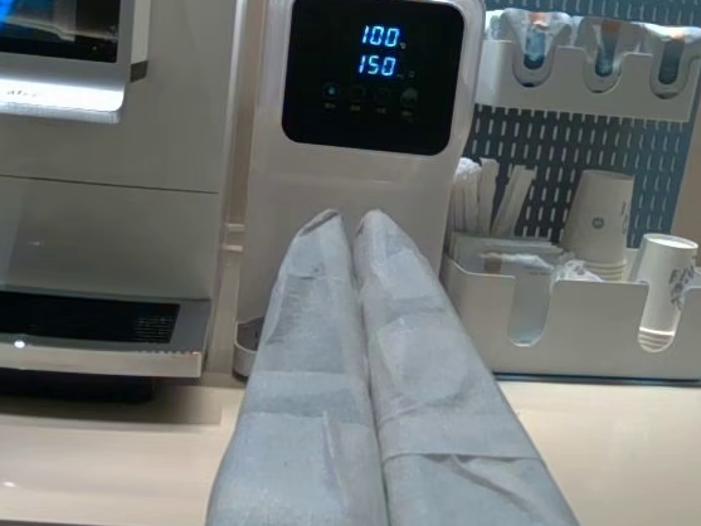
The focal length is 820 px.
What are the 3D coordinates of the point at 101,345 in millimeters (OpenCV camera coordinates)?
(-189, 62, 612)

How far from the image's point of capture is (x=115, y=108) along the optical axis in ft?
1.841

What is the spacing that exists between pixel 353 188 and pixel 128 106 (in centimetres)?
19.9

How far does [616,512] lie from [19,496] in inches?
16.21

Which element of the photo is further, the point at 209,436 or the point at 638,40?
the point at 638,40

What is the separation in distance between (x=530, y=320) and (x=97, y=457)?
0.428 meters

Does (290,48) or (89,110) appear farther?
(290,48)

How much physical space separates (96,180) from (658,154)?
61.0cm

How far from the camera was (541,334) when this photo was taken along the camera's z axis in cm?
80.9

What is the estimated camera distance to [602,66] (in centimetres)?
79.4

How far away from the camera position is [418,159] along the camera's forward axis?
28.04 inches

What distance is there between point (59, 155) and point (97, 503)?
30.4 centimetres

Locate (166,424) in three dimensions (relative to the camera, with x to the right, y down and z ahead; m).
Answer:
(-0.142, 0.125, 0.628)

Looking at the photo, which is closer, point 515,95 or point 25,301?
point 25,301

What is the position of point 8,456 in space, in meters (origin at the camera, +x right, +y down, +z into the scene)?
(-0.237, 0.134, 0.552)

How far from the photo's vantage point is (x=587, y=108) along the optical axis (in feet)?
2.626

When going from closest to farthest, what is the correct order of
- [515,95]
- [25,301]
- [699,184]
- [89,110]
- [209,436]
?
1. [89,110]
2. [209,436]
3. [25,301]
4. [515,95]
5. [699,184]

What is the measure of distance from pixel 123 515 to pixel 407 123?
388 mm

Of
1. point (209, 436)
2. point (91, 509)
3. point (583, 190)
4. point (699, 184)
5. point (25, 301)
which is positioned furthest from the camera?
point (699, 184)

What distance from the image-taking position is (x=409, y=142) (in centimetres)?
70.7

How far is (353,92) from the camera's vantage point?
0.692m

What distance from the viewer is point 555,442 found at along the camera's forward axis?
0.695 m

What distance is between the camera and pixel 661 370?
85.2 cm
